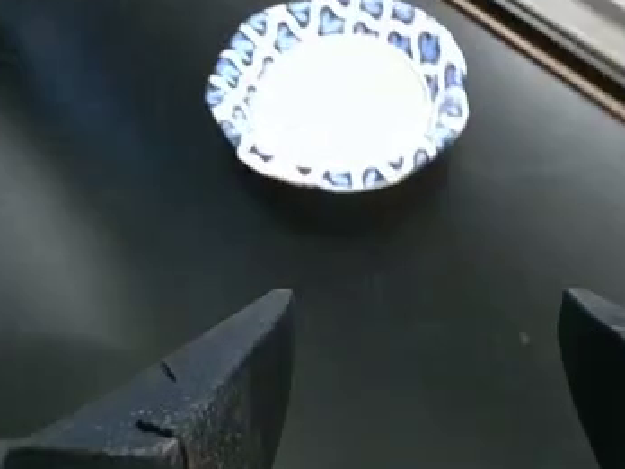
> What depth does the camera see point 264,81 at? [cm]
45 cm
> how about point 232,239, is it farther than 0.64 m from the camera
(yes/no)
No
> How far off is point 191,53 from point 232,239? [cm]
19 cm
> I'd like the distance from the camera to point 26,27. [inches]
22 in
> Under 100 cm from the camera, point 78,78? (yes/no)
Yes
